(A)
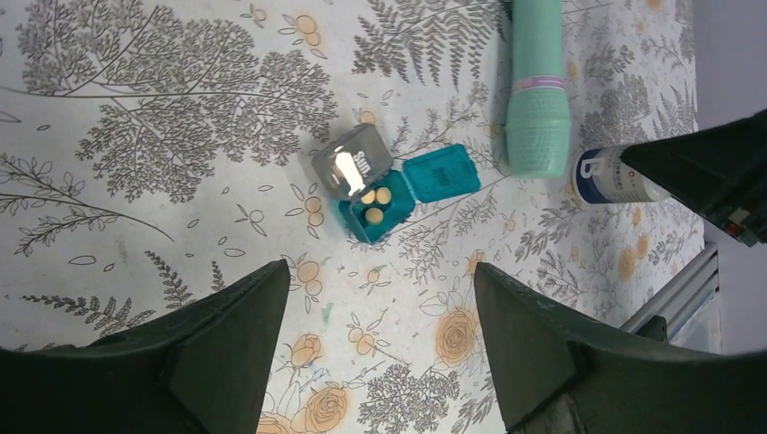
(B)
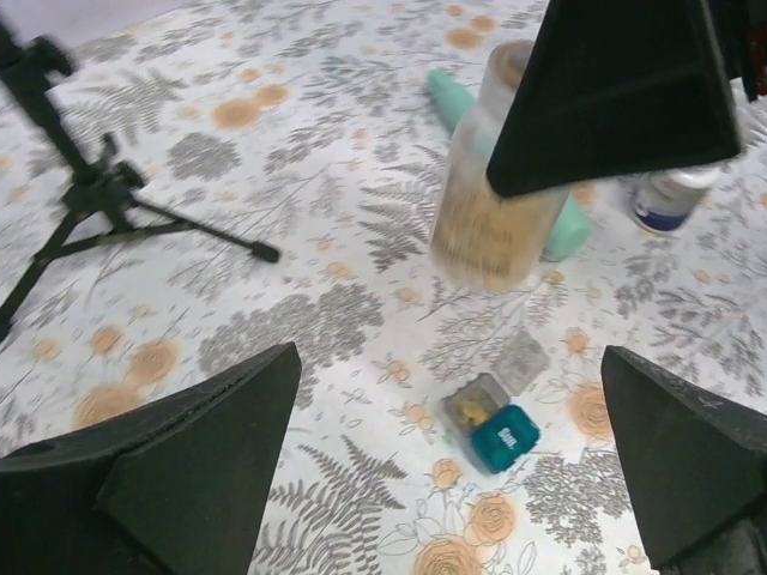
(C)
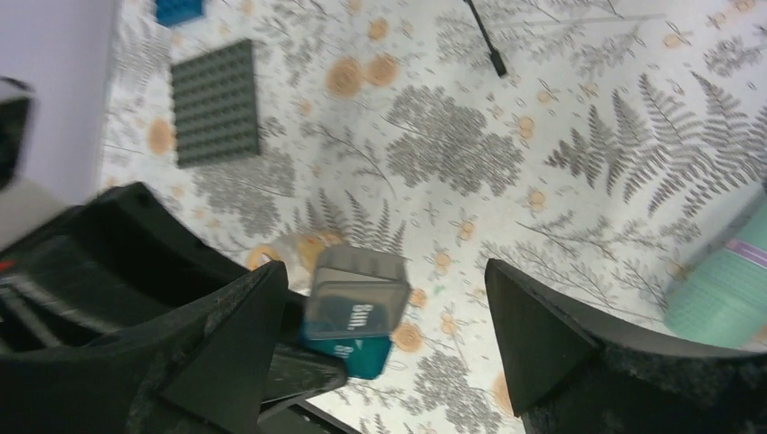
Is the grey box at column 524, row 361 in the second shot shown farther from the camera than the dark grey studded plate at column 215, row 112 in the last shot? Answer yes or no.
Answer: no
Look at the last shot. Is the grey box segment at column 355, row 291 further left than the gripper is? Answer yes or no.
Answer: yes
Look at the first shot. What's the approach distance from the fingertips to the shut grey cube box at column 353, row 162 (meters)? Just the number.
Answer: 0.070
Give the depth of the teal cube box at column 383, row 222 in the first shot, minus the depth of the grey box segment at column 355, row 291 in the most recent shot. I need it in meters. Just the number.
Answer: 0.075
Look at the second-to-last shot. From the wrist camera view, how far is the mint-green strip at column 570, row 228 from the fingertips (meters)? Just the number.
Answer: 0.271
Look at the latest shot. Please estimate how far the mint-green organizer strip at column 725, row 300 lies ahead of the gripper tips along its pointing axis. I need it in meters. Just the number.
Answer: 0.031
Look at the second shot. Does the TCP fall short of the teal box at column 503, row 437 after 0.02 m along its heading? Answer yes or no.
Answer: yes
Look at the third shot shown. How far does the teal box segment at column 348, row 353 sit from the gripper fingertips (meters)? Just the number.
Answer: 0.045
